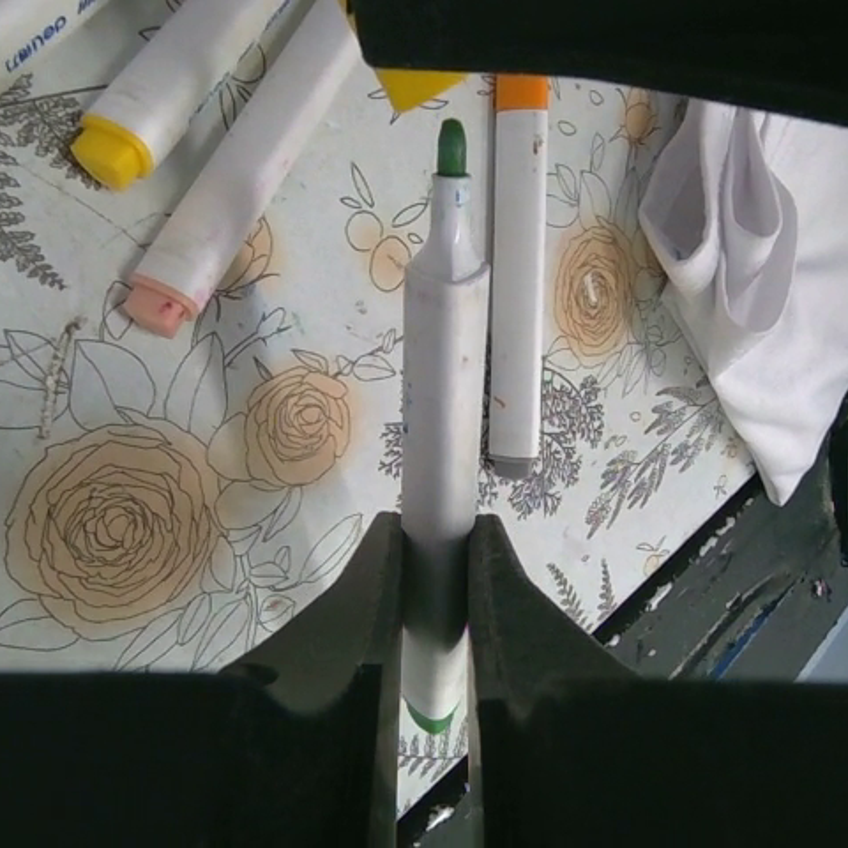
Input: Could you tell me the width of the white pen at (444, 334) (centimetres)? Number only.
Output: 1.1
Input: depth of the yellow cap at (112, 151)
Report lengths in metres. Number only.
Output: 0.121
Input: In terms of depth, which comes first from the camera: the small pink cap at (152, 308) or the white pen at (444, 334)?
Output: white pen
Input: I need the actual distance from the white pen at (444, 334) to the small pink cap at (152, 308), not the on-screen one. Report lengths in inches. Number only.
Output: 2.2
